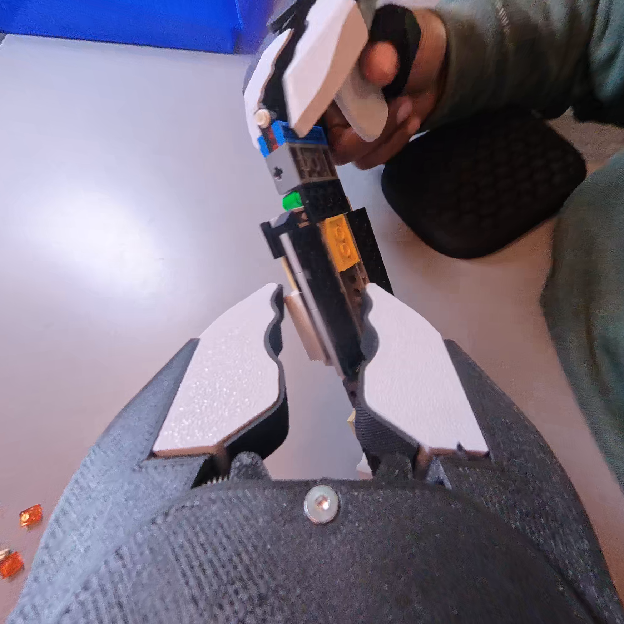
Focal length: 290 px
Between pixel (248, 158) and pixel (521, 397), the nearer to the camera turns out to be pixel (521, 397).
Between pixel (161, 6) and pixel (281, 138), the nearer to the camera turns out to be pixel (281, 138).
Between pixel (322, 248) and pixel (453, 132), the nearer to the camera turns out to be pixel (322, 248).
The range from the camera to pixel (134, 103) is 0.296m.
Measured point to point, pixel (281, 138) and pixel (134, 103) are 0.283m apart.
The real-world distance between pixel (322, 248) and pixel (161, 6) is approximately 0.358m.
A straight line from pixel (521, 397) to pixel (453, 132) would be 0.236m long.
